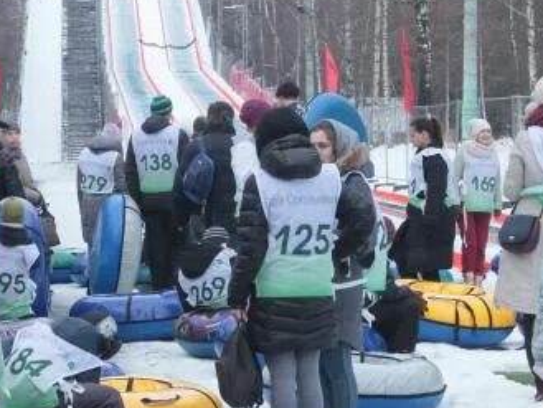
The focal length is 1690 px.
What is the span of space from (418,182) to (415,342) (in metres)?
2.66

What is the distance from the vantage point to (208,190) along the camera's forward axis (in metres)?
14.1

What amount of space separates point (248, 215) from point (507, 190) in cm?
247

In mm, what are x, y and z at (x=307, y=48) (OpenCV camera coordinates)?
(1246, -5310, 58192)

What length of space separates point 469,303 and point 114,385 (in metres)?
4.90

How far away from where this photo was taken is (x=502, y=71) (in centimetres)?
6993

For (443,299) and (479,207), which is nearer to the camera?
(443,299)

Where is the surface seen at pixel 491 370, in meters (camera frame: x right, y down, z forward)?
(1.62, 1.23, 12.42)

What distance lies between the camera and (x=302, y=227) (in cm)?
843

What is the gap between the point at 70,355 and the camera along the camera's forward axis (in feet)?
28.4

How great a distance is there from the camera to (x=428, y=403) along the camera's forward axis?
1040cm

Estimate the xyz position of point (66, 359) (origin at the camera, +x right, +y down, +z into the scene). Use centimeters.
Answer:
(-105, 80, 864)

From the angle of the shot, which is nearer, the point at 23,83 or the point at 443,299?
the point at 443,299

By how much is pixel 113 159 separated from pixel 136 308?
12.2 feet

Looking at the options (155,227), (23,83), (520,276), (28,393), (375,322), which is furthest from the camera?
(23,83)

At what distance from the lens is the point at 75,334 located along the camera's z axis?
9.80 meters

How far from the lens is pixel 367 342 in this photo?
1240cm

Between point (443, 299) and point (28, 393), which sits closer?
point (28, 393)

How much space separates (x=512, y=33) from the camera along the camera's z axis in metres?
62.5

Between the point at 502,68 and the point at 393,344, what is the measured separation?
5890cm

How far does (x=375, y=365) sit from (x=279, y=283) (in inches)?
82.2

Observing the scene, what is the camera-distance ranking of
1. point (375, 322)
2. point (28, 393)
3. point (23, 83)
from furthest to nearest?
point (23, 83) → point (375, 322) → point (28, 393)

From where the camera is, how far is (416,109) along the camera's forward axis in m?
36.8
